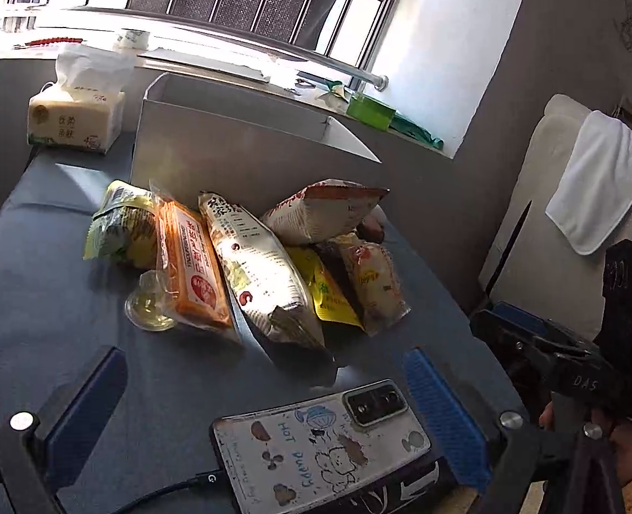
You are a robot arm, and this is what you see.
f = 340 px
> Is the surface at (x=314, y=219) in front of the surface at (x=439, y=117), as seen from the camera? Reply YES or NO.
YES
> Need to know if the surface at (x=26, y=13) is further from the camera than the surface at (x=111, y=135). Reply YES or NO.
YES
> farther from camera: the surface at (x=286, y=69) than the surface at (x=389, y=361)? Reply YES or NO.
YES
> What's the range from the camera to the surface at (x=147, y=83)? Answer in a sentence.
It's about 45.4 centimeters away.
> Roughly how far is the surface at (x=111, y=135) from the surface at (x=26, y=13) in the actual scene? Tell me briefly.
Straight line: 68.3 centimeters.
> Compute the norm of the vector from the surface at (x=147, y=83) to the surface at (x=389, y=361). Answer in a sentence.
It's about 53.5 centimeters.
